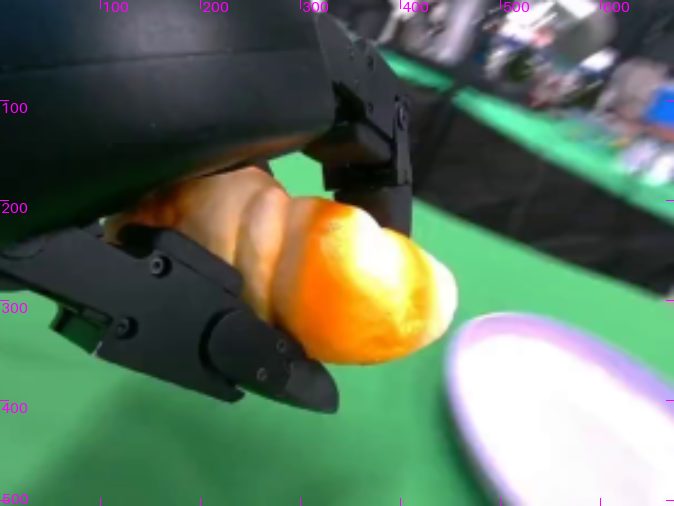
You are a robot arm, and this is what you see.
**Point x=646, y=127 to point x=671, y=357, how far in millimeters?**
776

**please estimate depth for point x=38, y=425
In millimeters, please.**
165

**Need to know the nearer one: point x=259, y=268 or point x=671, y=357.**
point x=259, y=268

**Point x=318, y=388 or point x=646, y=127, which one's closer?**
point x=318, y=388

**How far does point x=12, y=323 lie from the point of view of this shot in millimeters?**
201

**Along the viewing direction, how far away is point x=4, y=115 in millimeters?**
50

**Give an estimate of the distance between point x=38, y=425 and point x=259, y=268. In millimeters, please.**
127

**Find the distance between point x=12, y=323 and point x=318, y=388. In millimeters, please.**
166

